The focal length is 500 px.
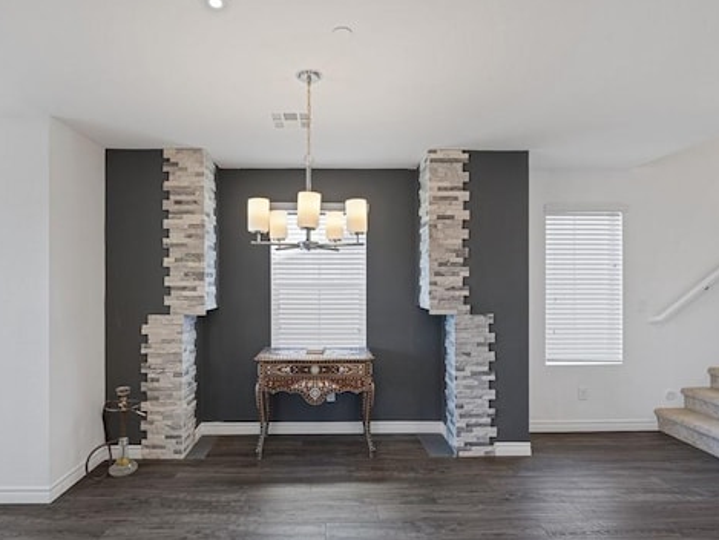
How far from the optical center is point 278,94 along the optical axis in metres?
2.94

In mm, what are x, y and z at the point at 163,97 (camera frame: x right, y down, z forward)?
(-1182, -1033, 2988)

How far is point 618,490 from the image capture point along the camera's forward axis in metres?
3.52

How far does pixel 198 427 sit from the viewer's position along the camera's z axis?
455cm

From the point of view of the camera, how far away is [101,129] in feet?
11.8

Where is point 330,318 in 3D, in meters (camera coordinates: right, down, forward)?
(-0.29, 0.47, 4.86)

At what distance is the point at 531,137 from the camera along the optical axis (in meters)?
3.90

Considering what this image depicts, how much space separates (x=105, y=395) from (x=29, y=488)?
964mm

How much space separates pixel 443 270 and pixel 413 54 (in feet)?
6.86

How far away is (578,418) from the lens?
16.2ft

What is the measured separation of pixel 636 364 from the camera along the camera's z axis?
5.01 m

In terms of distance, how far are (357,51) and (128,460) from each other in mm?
3357

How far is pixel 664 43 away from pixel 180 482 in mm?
3907

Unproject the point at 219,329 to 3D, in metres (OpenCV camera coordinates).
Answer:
(-1.34, 0.57, 4.71)

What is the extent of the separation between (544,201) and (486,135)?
1434mm

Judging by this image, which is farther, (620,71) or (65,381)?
(65,381)

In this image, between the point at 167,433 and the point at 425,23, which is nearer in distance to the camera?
the point at 425,23

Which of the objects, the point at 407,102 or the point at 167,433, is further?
the point at 167,433

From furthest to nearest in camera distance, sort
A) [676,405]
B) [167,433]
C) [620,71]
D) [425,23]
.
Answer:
1. [676,405]
2. [167,433]
3. [620,71]
4. [425,23]

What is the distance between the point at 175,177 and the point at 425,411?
312cm

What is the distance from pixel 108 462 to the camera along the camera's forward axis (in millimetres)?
3928

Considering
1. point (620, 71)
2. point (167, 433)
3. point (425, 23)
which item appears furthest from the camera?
point (167, 433)

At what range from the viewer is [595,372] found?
4.97 m
